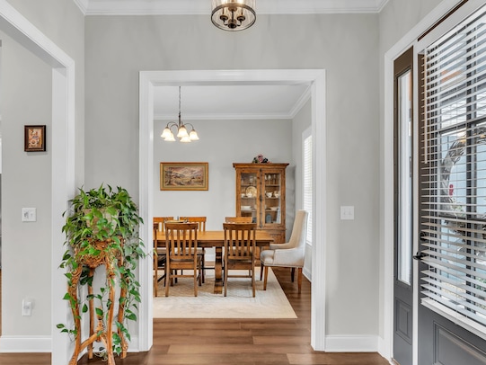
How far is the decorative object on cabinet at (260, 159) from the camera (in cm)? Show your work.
Endpoints: (251, 161), (268, 160)
Real size ≈ 31.3 cm
Size in pixels = √((268 − 251)² + (161 − 160)²) = 17 px
Focal length ≈ 340 px
Depth = focal length × real size / size in pixels = 340 × 31.3 / 17 = 626.0 cm
